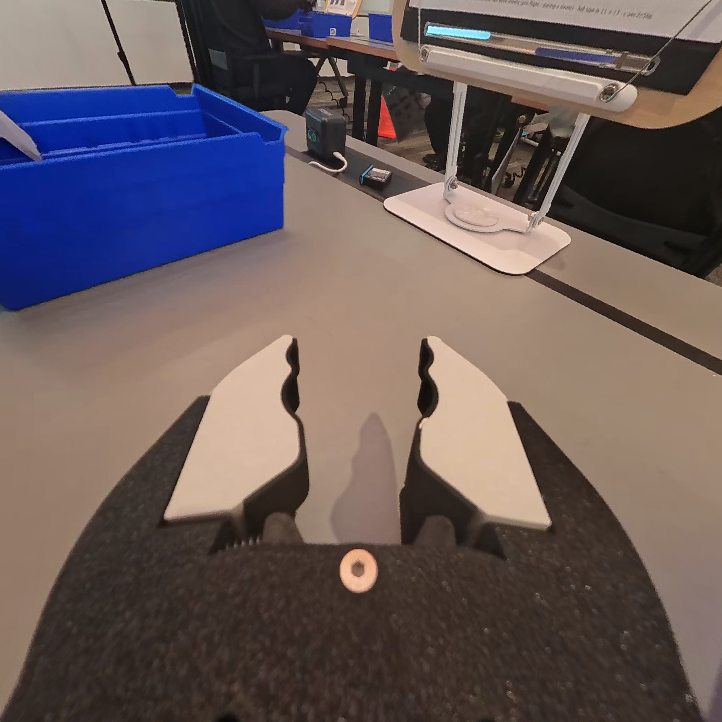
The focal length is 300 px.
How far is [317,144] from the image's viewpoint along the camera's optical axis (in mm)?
526

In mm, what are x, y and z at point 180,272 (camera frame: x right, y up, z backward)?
(-181, 89, -303)

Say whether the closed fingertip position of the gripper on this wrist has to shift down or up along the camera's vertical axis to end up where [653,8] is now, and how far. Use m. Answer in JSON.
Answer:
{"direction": "up", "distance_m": 0.244}

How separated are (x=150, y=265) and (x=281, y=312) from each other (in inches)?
5.73

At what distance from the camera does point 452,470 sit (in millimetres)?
70

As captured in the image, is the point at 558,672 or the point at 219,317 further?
the point at 219,317

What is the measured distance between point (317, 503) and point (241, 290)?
0.692ft

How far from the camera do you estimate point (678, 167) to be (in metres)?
0.740

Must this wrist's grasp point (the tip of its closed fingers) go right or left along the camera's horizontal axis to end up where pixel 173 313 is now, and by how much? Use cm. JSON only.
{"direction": "left", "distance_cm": 16.4}

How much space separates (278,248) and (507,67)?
0.276 metres

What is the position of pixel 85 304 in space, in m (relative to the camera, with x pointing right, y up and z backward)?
(-0.240, 0.049, -0.264)

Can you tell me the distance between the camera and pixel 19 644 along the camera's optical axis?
13.1 cm

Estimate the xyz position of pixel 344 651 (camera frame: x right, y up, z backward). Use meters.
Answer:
(-0.002, -0.039, -0.041)

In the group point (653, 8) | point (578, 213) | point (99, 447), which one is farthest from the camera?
point (578, 213)

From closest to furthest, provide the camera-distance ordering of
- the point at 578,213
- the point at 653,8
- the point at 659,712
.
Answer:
the point at 659,712 → the point at 653,8 → the point at 578,213

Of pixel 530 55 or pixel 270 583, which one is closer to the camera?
pixel 270 583

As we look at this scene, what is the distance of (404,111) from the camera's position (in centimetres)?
240.9

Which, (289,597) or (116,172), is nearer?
(289,597)

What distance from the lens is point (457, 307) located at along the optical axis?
0.988 ft

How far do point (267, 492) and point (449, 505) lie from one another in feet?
0.131

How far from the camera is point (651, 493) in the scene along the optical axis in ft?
0.636

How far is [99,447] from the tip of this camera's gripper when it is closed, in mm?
178

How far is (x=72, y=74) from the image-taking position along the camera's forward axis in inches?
128.82

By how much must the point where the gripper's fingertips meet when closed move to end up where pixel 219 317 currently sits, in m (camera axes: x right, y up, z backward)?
(-0.124, 0.029, -0.123)

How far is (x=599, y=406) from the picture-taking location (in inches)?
9.28

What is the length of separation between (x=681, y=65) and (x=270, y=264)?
1.191 ft

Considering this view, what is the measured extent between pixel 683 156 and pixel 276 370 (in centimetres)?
112.4
